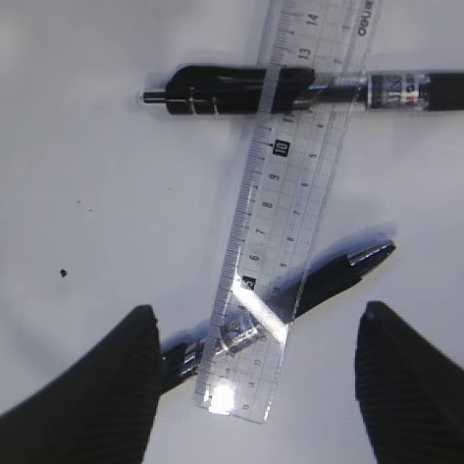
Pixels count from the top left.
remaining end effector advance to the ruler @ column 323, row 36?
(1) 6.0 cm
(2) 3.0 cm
(1) 6.0 cm

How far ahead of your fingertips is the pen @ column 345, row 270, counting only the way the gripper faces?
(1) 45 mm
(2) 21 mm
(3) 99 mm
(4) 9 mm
(1) 45 mm

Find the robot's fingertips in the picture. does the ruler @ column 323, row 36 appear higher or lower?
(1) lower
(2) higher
(2) higher

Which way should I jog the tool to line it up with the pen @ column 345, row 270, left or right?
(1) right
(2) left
(1) right

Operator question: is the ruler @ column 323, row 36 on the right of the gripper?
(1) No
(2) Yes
(2) Yes

